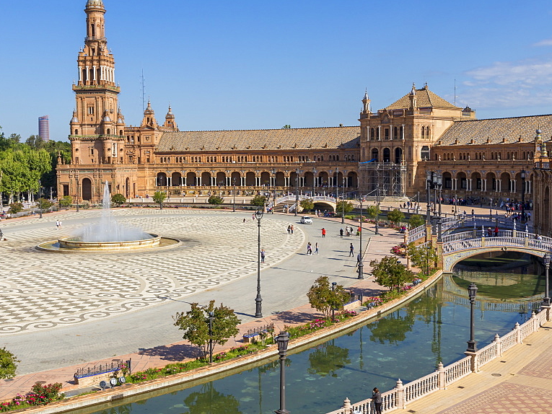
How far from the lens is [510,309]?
1564 inches

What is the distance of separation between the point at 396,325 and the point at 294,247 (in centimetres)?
2463

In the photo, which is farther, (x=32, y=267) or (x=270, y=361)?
(x=32, y=267)

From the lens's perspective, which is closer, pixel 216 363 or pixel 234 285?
pixel 216 363

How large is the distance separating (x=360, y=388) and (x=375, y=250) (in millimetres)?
31410

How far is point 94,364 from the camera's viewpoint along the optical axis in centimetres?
2585

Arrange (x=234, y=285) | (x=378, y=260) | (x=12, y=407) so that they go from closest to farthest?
(x=12, y=407)
(x=234, y=285)
(x=378, y=260)

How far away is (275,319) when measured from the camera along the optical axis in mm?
33216

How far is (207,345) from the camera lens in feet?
92.7

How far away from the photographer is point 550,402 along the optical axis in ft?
71.1

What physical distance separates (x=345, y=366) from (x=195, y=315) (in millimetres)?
7436

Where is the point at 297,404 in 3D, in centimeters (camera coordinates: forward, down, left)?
(2454, 758, -83)

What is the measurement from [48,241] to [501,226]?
4478 cm

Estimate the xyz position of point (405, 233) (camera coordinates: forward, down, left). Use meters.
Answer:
(60.09, 2.48, -12.21)

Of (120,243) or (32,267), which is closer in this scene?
(32,267)

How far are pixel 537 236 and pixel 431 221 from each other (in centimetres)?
2030

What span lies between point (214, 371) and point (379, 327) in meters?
11.9

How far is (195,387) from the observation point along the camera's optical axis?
2563cm

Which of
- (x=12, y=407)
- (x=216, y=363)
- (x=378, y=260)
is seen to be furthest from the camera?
(x=378, y=260)

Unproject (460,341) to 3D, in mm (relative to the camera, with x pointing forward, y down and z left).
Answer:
(33015, 6924, -9460)

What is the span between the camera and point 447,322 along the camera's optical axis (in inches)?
1451

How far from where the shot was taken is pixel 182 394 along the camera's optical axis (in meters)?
25.2

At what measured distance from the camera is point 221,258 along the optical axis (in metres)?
52.7
